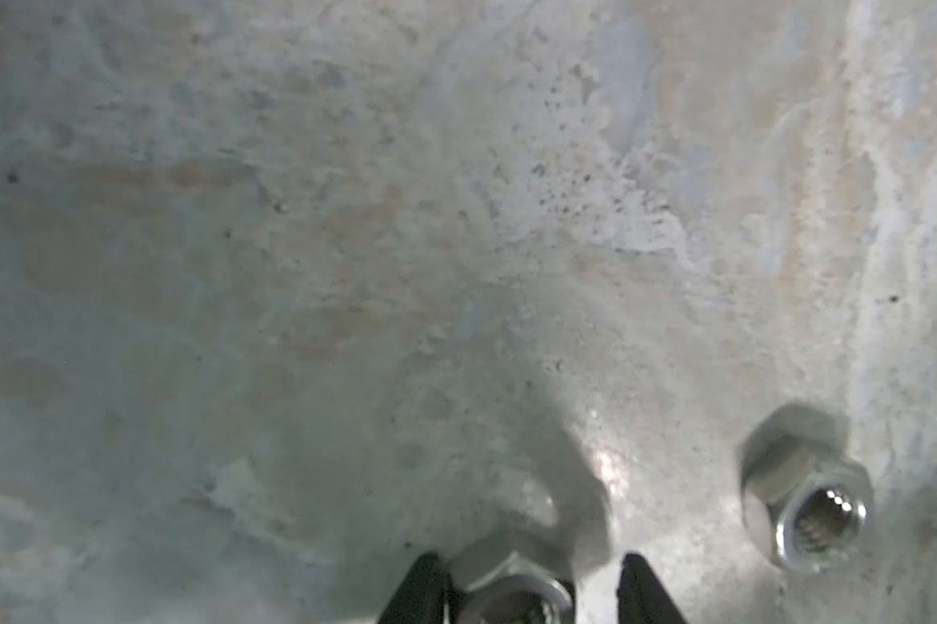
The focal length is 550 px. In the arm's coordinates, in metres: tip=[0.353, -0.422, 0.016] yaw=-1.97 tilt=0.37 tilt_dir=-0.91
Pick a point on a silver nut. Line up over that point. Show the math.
Silver nut: pixel (511, 583)
Going straight down, the gripper lands at: (526, 581)
Error right in the image ≈ -0.003 m
Error up in the image ≈ 0.002 m
Image right, in the arm's axes = (cos(yaw), sin(yaw)) = (cos(-1.97), sin(-1.97)) = (-0.389, -0.921)
Image up, in the arm's axes = (-sin(yaw), cos(yaw)) = (0.921, -0.389)
Move = error right × image right + error up × image up = -0.003 × (-0.389, -0.921) + 0.002 × (0.921, -0.389) = (0.003, 0.002) m
Goal = tip + move = (0.353, -0.422) + (0.003, 0.002) = (0.356, -0.420) m
Length of the move = √(0.003² + 0.002²) = 0.004 m
Already lined up (within 0.02 m)? 0.004 < 0.02, so yes
